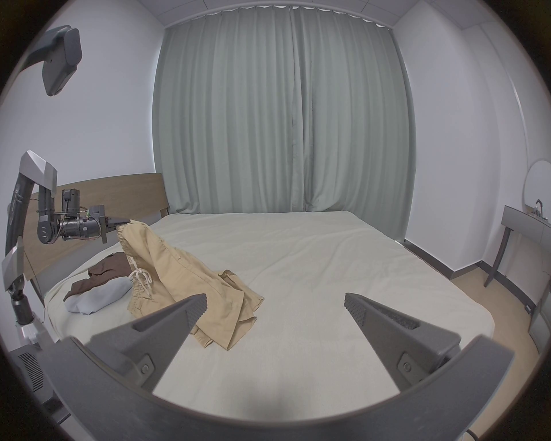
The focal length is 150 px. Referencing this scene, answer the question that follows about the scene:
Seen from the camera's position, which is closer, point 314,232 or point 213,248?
point 213,248

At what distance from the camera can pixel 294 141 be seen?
125.9 centimetres

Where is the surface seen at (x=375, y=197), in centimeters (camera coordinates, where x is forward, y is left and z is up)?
(136.8, -106.0, 23.9)

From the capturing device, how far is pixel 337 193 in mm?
1379

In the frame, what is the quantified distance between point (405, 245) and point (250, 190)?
192.5cm

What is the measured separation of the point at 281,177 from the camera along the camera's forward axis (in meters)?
1.415

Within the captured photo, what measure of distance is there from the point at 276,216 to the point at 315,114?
102.8 cm

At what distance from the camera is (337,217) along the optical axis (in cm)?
124.8

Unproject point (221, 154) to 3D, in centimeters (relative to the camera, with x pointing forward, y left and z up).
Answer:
(132.3, 51.3, 64.2)

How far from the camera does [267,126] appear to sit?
124.0cm

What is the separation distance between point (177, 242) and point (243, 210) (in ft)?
2.526

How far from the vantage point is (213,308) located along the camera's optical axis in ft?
1.049

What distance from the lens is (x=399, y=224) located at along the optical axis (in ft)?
4.680

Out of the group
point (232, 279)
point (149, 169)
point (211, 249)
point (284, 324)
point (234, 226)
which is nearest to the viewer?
point (284, 324)

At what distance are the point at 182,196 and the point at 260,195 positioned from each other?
83.3 cm

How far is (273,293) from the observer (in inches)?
18.01

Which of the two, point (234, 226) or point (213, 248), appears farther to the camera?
point (234, 226)

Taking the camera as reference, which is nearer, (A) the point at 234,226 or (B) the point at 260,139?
(A) the point at 234,226

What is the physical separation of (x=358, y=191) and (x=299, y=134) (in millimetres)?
810

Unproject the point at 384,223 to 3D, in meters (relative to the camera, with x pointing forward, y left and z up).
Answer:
(1.441, -1.239, -0.034)

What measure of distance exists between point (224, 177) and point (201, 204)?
1.296 feet

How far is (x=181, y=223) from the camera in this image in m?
1.181

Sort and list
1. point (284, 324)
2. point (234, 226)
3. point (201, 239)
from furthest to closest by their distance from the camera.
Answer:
point (234, 226) > point (201, 239) > point (284, 324)
